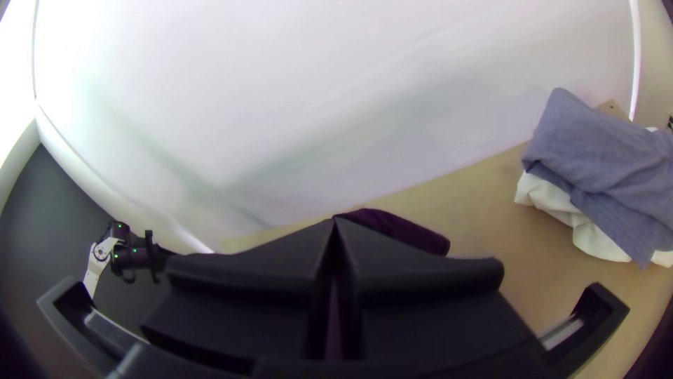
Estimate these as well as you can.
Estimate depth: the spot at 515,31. 27.9 centimeters
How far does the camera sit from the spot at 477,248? 29.6 centimeters
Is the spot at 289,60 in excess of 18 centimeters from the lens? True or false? True
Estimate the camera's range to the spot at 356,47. 35.8 centimeters
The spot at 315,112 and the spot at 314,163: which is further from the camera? The spot at 314,163
